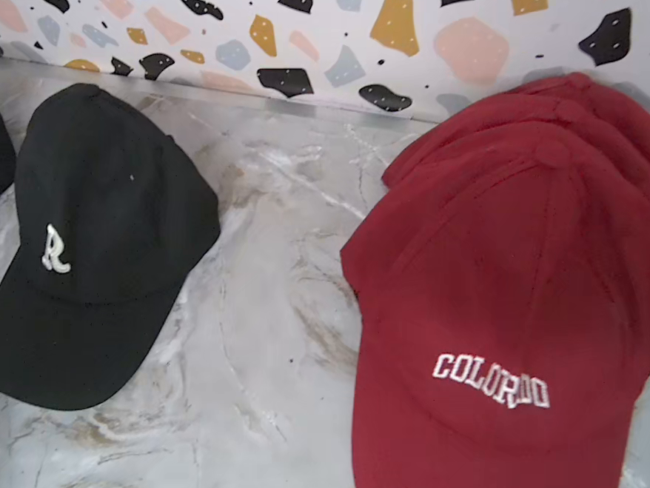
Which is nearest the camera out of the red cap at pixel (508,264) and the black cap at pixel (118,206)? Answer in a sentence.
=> Between the red cap at pixel (508,264) and the black cap at pixel (118,206), the one that comes first in depth is the red cap.
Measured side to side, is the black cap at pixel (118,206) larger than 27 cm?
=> no
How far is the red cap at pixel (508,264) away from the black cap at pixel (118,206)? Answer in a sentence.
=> The vector from the red cap at pixel (508,264) to the black cap at pixel (118,206) has a length of 270 mm.
